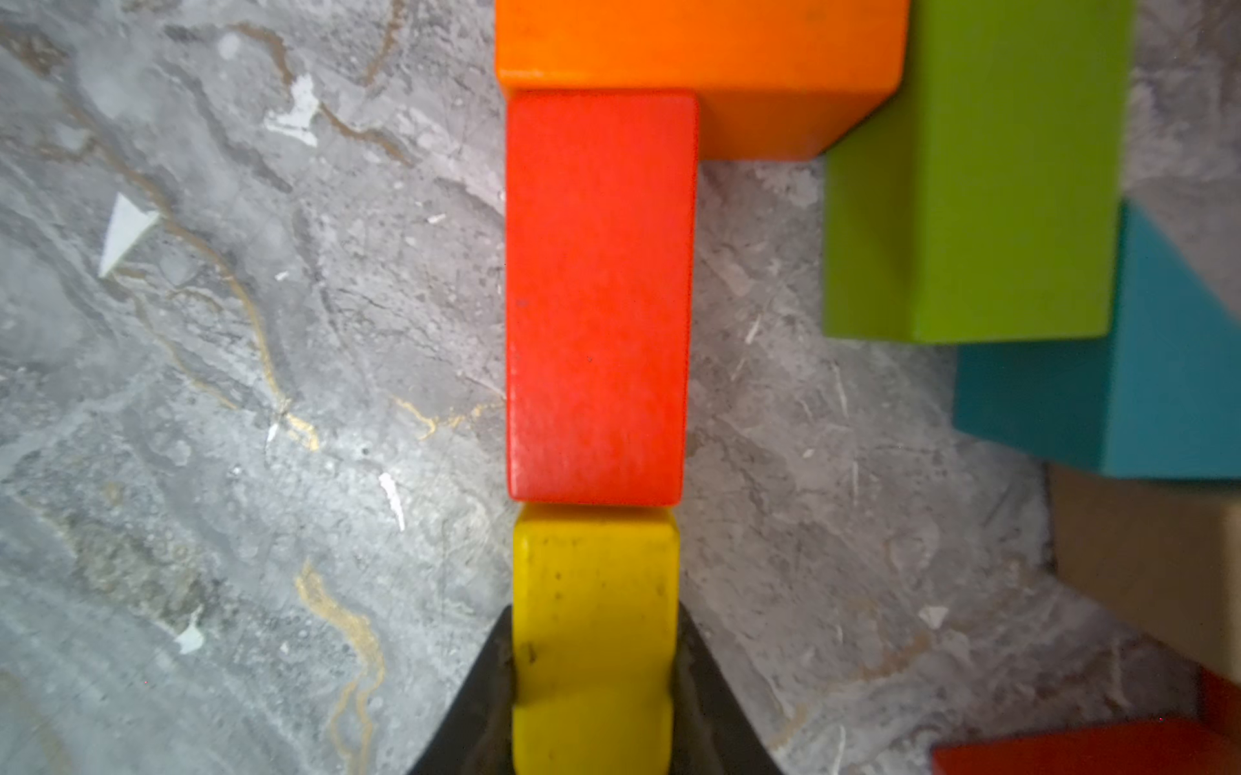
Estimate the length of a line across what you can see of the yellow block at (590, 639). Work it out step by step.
Actual size ≈ 2.8 cm
Endpoints: (513, 639), (675, 641)
Size in the image = √((675 − 513)² + (641 − 639)²) = 162 px
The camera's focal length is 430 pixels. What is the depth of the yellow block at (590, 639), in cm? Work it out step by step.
Distance = focal length × actual size ÷ size in the image = 430 × 2.8 ÷ 162 = 7.4 cm
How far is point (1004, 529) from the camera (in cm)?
10.0
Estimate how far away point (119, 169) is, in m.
0.098
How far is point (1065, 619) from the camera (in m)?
0.102
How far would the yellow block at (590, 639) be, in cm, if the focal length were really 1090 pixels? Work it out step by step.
Distance = focal length × actual size ÷ size in the image = 1090 × 2.8 ÷ 162 = 18.8 cm
